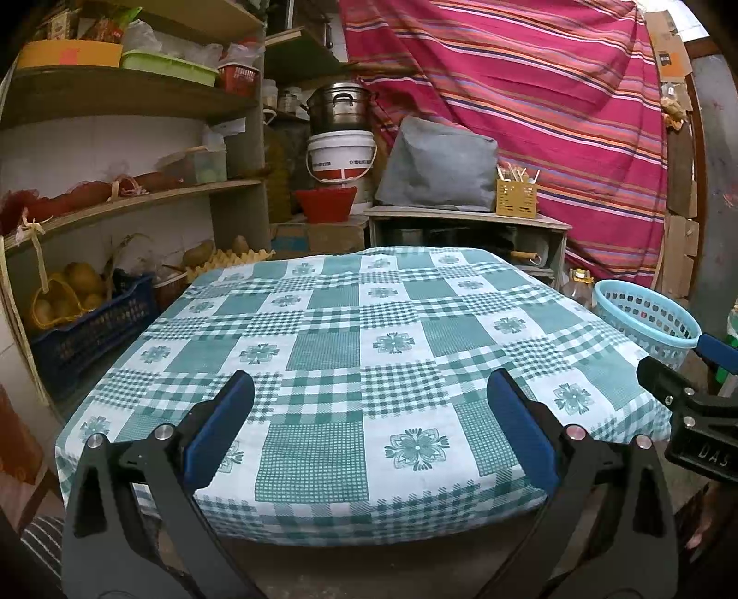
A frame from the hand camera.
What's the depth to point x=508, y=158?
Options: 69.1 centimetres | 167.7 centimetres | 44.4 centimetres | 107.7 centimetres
107.7 centimetres
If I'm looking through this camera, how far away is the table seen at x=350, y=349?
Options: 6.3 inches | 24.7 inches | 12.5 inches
12.5 inches
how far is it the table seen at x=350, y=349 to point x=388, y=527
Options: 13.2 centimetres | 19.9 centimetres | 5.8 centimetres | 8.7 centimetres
19.9 centimetres
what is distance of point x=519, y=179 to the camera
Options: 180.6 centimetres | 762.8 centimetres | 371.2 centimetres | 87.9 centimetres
87.9 centimetres
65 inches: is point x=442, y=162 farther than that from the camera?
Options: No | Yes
No
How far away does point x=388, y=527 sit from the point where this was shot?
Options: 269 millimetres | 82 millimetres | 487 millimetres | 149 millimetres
149 millimetres
